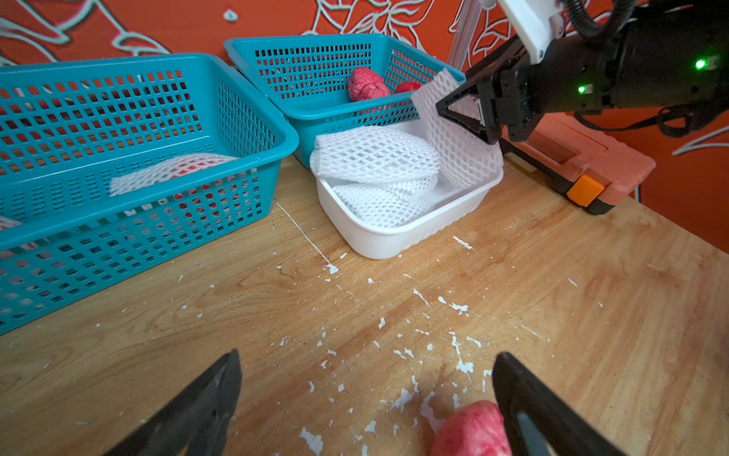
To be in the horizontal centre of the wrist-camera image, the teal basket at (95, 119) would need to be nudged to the right.
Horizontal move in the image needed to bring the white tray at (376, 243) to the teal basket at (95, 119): left.
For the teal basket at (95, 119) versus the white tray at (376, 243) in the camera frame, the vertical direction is up.
